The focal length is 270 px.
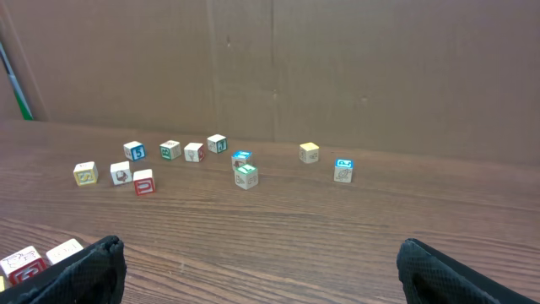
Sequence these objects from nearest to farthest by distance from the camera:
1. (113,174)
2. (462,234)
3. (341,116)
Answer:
(462,234), (113,174), (341,116)

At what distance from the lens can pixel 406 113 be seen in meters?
0.55

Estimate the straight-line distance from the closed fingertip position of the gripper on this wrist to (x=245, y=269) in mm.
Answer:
249

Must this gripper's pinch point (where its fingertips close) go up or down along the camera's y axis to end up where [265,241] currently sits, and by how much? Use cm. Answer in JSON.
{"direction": "down", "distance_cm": 8.4}

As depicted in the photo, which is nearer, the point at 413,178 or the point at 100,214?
the point at 100,214

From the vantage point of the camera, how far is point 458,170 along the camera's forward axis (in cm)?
51.7

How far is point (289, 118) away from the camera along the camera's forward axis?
627 millimetres

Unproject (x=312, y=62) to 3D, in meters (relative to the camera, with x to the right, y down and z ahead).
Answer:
(0.093, -0.182, 0.562)

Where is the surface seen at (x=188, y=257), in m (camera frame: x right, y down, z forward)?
(-0.097, 0.132, 0.337)

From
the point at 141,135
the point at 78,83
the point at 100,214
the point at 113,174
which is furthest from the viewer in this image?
the point at 78,83

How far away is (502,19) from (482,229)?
0.35 m

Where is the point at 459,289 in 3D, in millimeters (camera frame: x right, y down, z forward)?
(47, 34, 67)

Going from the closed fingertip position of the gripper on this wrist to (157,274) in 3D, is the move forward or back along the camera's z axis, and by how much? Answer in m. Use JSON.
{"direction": "forward", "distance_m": 0.219}

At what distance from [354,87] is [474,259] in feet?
1.17

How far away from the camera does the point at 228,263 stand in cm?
32.7

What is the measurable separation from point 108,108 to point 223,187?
523 millimetres

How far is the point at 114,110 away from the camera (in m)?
0.78

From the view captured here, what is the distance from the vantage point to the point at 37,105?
2.899ft

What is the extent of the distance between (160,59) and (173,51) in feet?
0.14

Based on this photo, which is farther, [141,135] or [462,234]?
[141,135]

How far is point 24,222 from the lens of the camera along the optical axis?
1.323ft

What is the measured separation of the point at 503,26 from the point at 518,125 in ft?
0.60

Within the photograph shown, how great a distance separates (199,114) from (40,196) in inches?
14.11

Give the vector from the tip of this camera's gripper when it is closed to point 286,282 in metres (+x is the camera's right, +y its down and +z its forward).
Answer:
(0.021, 0.111, 0.208)

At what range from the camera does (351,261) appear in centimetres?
32.6

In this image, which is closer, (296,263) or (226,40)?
(296,263)

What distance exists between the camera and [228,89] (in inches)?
25.30
